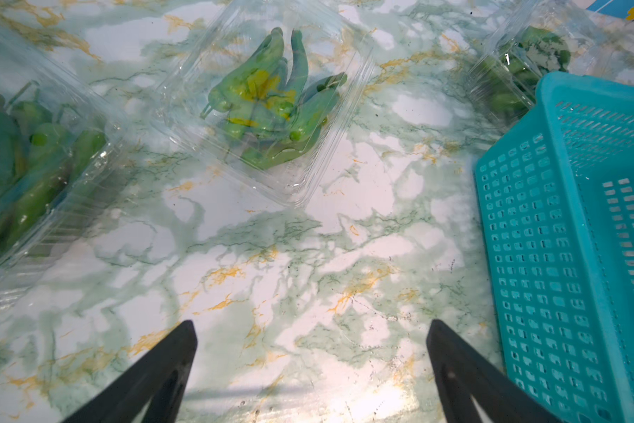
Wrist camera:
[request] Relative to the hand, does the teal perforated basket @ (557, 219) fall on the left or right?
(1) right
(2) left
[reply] (1) right
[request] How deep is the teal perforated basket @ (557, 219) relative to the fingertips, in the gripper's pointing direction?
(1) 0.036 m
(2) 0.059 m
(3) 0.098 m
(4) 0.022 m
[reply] (3) 0.098 m
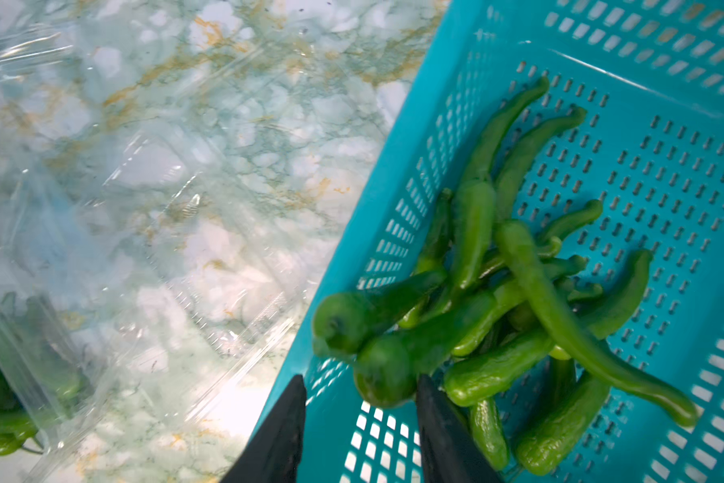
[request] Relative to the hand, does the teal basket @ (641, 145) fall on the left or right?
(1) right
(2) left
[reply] (1) right
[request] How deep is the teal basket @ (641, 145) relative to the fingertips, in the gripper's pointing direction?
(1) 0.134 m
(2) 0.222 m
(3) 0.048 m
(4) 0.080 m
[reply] (1) 0.134 m
